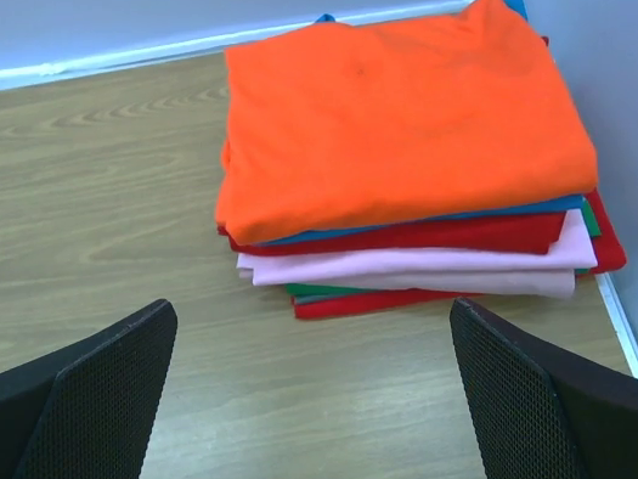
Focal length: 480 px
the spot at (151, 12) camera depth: 0.53 metres
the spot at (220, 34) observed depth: 0.56 metres
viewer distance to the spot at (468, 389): 0.13 metres
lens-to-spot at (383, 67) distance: 0.34 metres
